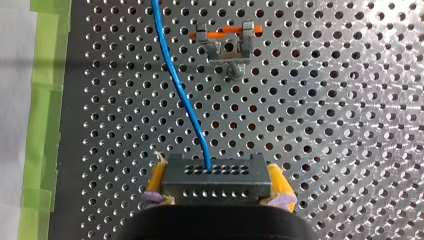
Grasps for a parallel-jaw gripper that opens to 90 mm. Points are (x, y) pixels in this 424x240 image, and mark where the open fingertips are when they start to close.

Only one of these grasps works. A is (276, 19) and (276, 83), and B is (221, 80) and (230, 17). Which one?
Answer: B

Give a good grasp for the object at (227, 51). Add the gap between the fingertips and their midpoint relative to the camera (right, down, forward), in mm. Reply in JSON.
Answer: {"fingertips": [[224, 80], [227, 18]], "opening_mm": 43, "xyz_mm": [9, -55, 211]}

